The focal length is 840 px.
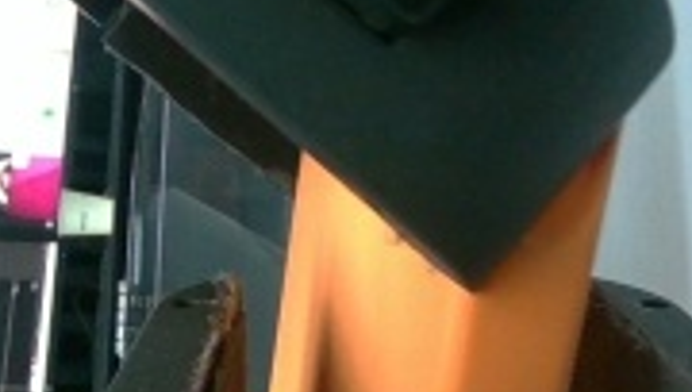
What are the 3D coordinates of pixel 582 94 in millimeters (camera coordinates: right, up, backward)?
(13, 6, -47)

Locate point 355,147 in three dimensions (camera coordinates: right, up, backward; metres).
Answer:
(0.001, 0.003, -0.048)

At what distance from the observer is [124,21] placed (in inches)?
4.98

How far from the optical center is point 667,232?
0.568ft

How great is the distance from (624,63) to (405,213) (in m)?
0.015

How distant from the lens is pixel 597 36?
1.86 inches

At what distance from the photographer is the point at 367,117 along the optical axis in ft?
0.156

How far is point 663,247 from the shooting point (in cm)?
17.3

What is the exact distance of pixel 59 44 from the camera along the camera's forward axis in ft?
5.714

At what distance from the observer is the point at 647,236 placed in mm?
179

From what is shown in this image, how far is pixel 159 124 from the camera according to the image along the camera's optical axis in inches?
12.59

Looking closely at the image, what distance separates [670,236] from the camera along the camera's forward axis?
0.565 feet

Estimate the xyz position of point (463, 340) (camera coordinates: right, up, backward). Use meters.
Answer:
(0.008, -0.010, -0.056)

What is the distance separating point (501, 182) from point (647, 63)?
0.037 feet
